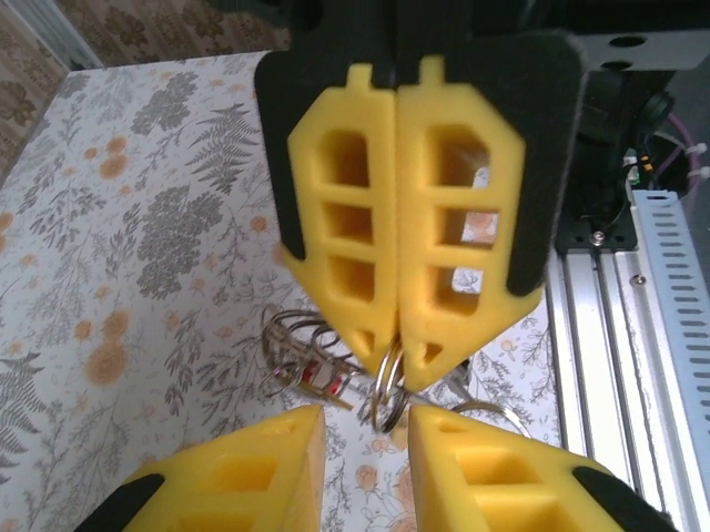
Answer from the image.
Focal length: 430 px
farther from camera: the spot at <639, 192> or the spot at <358, 423>?
The spot at <639, 192>
Camera distance of the spot at <606, 303>? No need to be exact.
Around 39 centimetres
Give an estimate of the distance between the spot at <639, 192> and the spot at <612, 418>. No need to be exact.
Around 23 centimetres
Does the spot at <647, 190> fall at a range of less than 20 centimetres from the camera? Reply YES or NO.
NO
Check whether the distance from the camera to the spot at <525, 357> is below 30 centimetres. Reply YES or NO.
NO
